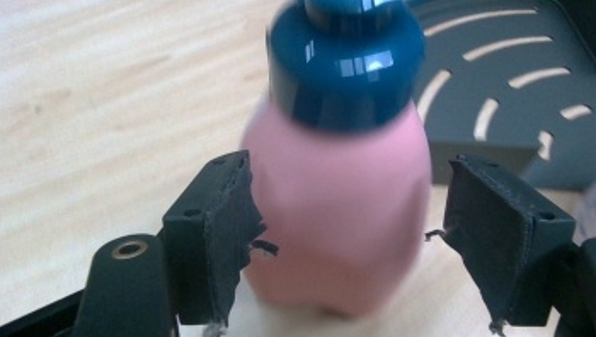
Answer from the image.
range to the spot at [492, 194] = 8 centimeters
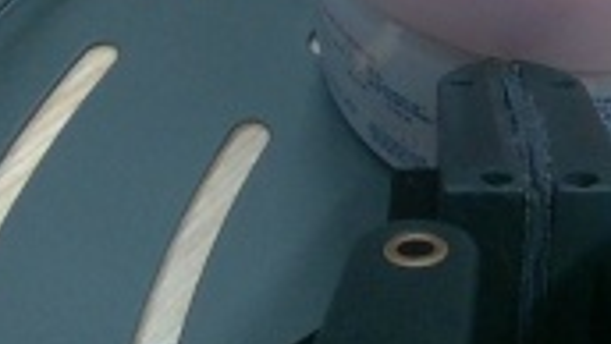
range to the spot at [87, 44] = 18 centimeters
